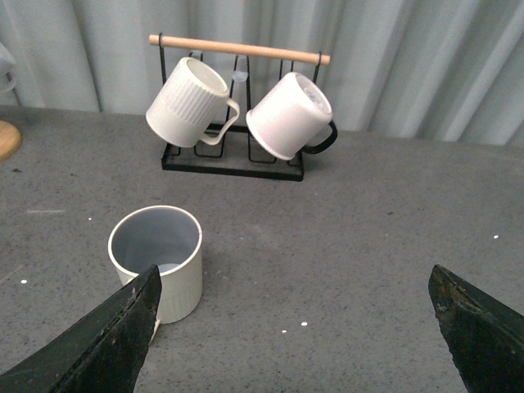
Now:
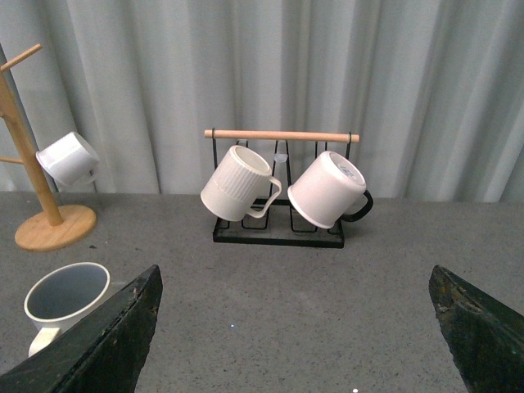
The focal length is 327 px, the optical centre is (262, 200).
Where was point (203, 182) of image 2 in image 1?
[150, 101]
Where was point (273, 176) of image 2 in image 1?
[231, 98]
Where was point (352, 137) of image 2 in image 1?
[322, 58]
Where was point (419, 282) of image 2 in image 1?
[375, 219]
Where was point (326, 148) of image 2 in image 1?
[292, 69]
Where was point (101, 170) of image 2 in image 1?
[23, 78]
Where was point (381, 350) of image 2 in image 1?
[333, 284]
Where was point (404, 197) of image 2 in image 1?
[368, 131]
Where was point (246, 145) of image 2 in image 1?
[201, 58]
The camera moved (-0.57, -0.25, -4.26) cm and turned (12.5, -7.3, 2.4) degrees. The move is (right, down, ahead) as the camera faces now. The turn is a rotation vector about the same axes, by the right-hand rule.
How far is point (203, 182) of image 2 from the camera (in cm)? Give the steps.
Same point in image 1: (150, 101)
Lens distortion: small
Without the rotation = (150, 101) rotated by (-12.5, 7.3, -2.4) degrees = (196, 181)
Disparity in x = 196 - 203 = -7 px, too small to triangulate
Depth by eye ≈ 69.9 cm
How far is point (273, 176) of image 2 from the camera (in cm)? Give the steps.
Same point in image 1: (231, 98)
Lens distortion: small
Without the rotation = (231, 98) rotated by (-12.5, 7.3, -2.4) degrees = (271, 173)
Disparity in y = 173 - 176 = -3 px, too small to triangulate
Depth by eye ≈ 53.5 cm
